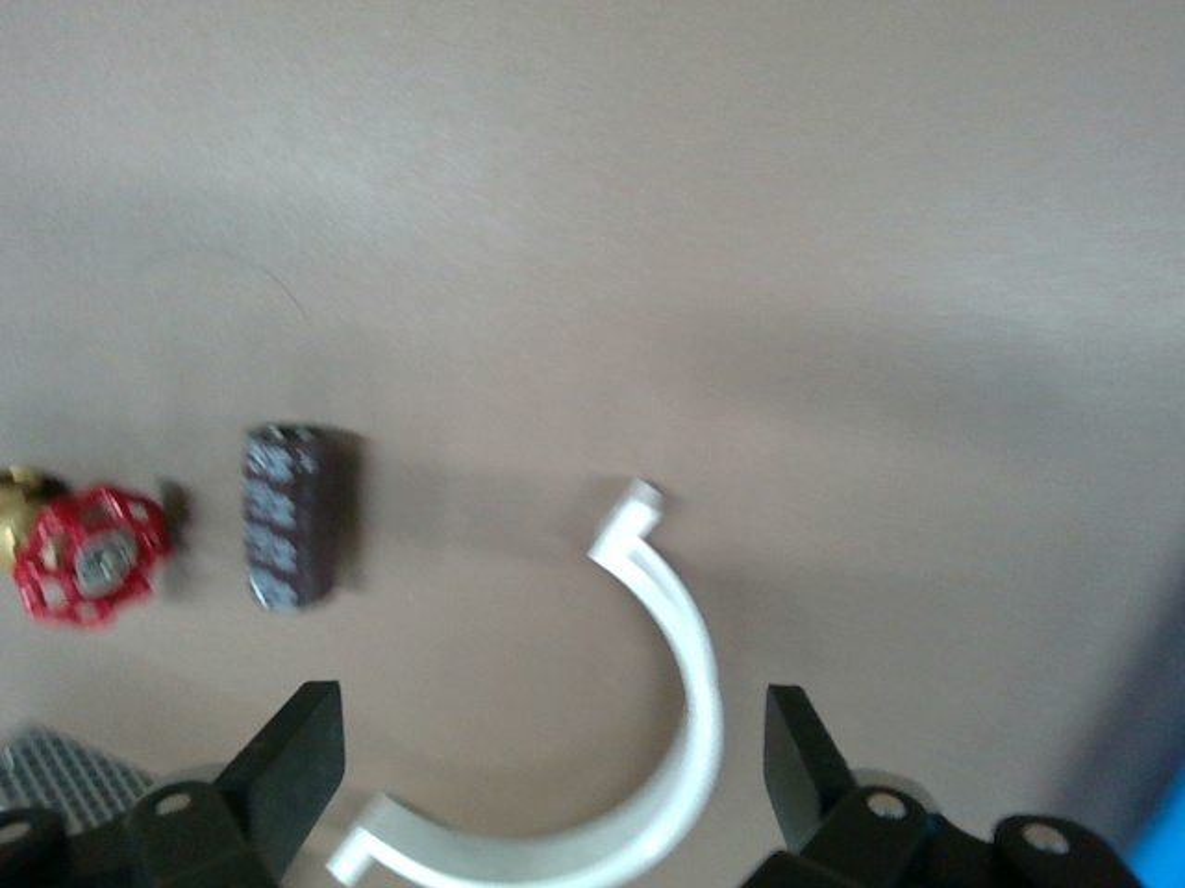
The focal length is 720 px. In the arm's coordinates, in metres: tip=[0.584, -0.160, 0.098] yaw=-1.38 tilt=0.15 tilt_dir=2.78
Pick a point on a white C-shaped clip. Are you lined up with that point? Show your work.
White C-shaped clip: at (676, 639)
Going straight down, the gripper lands at: (591, 562)
Gap right in the image ≈ 0.030 m
Gap up in the image ≈ -0.018 m
Image right, in the arm's axes = (cos(yaw), sin(yaw)) = (cos(-1.38), sin(-1.38)) = (0.190, -0.982)
Image up, in the arm's axes = (-sin(yaw), cos(yaw)) = (0.982, 0.190)
Move = gap right · image right + gap up · image up = 0.030 · (0.190, -0.982) + (-0.018) · (0.982, 0.190) = (-0.012, -0.033) m
Goal = tip + move = (0.584, -0.160) + (-0.012, -0.033) = (0.572, -0.193) m
Distance to move = √((-0.012)² + (-0.033)²) = 0.035 m
Lined up (within 0.02 m)? 0.035 ≥ 0.02, so no
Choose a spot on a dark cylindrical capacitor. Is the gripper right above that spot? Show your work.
Dark cylindrical capacitor: at (293, 515)
Going straight down, the gripper lands at: (591, 562)
Gap right in the image ≈ -0.097 m
Gap up in the image ≈ 0.025 m
Image right, in the arm's axes = (cos(yaw), sin(yaw)) = (cos(-1.38), sin(-1.38)) = (0.190, -0.982)
Image up, in the arm's axes = (-sin(yaw), cos(yaw)) = (0.982, 0.190)
Move = gap right · image right + gap up · image up = -0.097 · (0.190, -0.982) + 0.025 · (0.982, 0.190) = (0.006, 0.100) m
Goal = tip + move = (0.584, -0.160) + (0.006, 0.100) = (0.590, -0.060) m
Distance to move = √(0.006² + 0.100²) = 0.100 m
Lined up (within 0.02 m)? 0.100 ≥ 0.02, so no
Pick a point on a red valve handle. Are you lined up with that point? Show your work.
Red valve handle: at (87, 555)
Going straight down, the gripper lands at: (591, 562)
Gap right in the image ≈ -0.168 m
Gap up in the image ≈ 0.013 m
Image right, in the arm's axes = (cos(yaw), sin(yaw)) = (cos(-1.38), sin(-1.38)) = (0.190, -0.982)
Image up, in the arm's axes = (-sin(yaw), cos(yaw)) = (0.982, 0.190)
Move = gap right · image right + gap up · image up = -0.168 · (0.190, -0.982) + 0.013 · (0.982, 0.190) = (-0.019, 0.167) m
Goal = tip + move = (0.584, -0.160) + (-0.019, 0.167) = (0.565, 0.007) m
Distance to move = √((-0.019)² + 0.167²) = 0.168 m
Lined up (within 0.02 m)? 0.168 ≥ 0.02, so no
